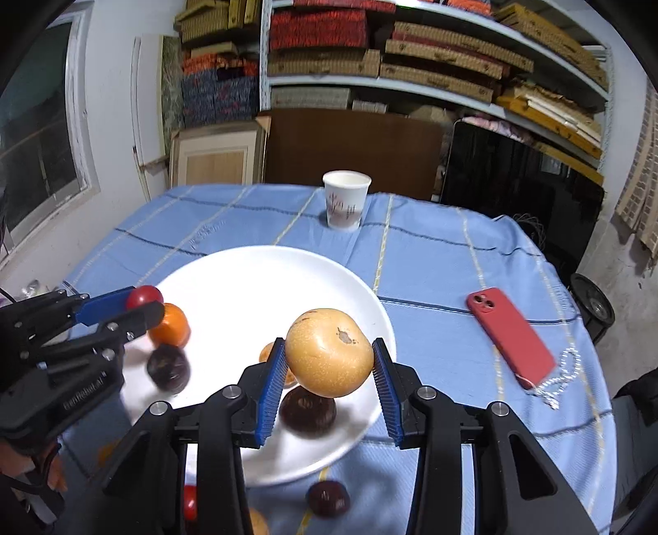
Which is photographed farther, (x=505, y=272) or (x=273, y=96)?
(x=273, y=96)

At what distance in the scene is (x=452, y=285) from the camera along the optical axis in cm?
31.5

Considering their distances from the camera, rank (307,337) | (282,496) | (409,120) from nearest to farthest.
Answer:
(307,337), (282,496), (409,120)

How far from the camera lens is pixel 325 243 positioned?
37.5cm

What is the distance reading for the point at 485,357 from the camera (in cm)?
22.9

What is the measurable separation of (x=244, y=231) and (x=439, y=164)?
0.994 metres

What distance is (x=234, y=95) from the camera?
1038 millimetres

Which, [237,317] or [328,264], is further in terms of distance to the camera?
[328,264]

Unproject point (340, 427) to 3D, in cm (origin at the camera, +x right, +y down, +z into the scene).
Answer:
(0.7, 10.5, 16.0)

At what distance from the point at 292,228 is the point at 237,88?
121.8cm

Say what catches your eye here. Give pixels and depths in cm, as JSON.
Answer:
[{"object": "tan round fruit", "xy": [329, 354], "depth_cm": 9.8}, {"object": "red phone", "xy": [510, 338], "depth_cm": 23.8}, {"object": "dark fruit", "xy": [328, 498], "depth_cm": 11.8}]

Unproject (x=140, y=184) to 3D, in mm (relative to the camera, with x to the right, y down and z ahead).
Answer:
(-1084, -550, 1064)

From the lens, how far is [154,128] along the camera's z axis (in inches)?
38.75

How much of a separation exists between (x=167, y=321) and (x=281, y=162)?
1.126 meters

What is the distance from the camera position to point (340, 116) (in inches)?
38.64

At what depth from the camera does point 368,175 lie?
3.608 feet

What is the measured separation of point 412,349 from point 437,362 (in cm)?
3.0

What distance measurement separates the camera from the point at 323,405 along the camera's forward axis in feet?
0.541
